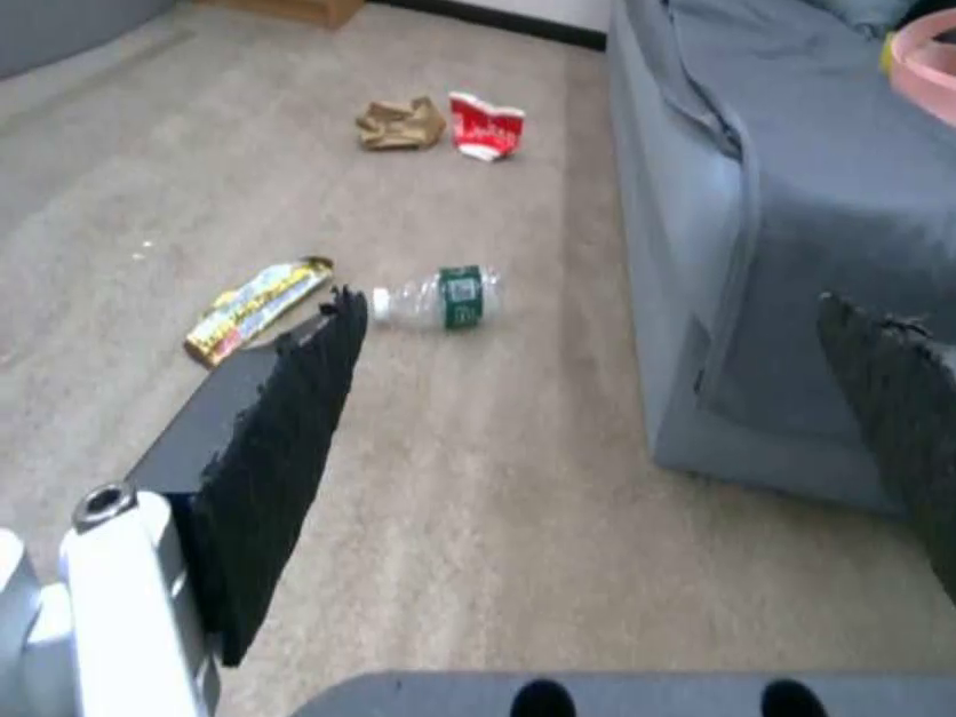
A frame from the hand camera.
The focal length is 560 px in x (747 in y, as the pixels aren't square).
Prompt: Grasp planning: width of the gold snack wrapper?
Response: 0.062 m

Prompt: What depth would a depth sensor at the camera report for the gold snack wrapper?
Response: 0.730 m

